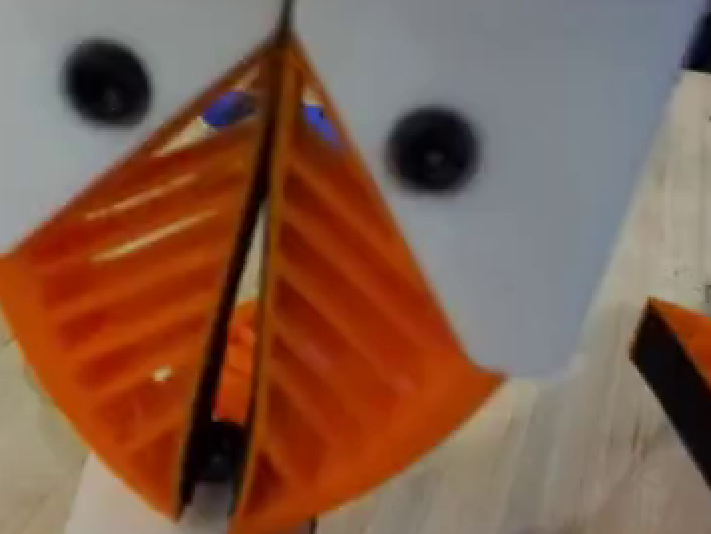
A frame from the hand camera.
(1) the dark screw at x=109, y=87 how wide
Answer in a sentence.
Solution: Measured across, the dark screw at x=109, y=87 comes to 0.5 inches.
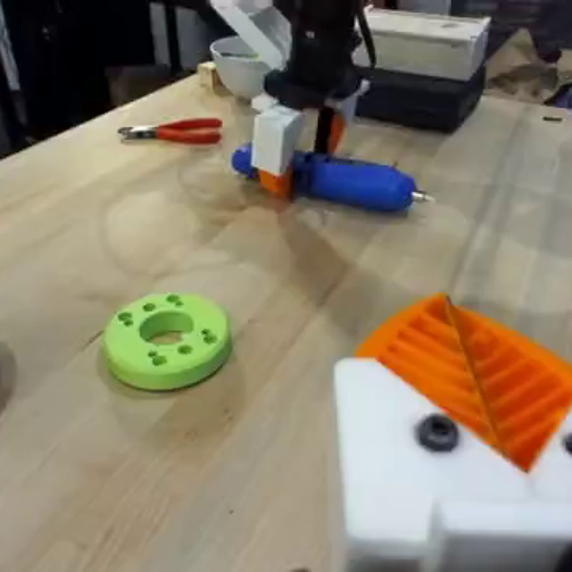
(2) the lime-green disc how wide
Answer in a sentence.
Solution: Measured across, the lime-green disc comes to 3.4 inches.
